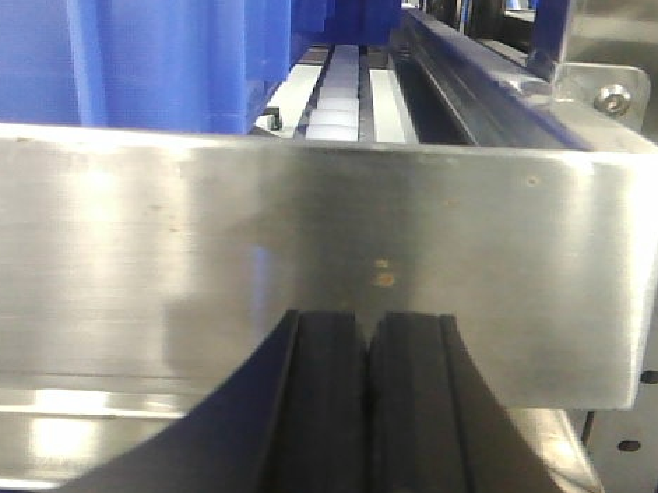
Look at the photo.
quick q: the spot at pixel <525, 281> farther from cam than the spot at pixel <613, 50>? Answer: nope
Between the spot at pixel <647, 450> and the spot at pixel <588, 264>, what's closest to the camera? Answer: the spot at pixel <588, 264>
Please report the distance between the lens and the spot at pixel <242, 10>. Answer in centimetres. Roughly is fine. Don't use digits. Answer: twenty-one centimetres
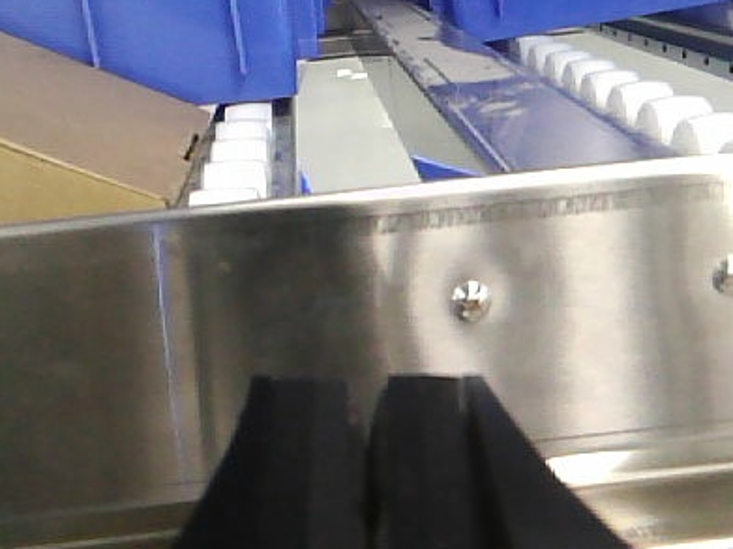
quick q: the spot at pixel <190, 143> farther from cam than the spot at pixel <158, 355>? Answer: yep
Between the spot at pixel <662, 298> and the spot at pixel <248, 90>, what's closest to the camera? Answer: the spot at pixel <662, 298>
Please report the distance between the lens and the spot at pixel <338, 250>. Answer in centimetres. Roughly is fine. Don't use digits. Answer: twenty centimetres
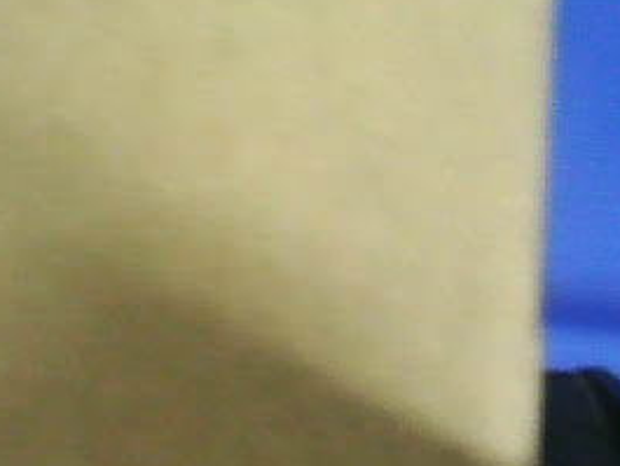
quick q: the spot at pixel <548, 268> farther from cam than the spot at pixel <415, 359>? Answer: yep
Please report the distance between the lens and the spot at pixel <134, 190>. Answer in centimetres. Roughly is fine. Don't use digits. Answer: seven centimetres
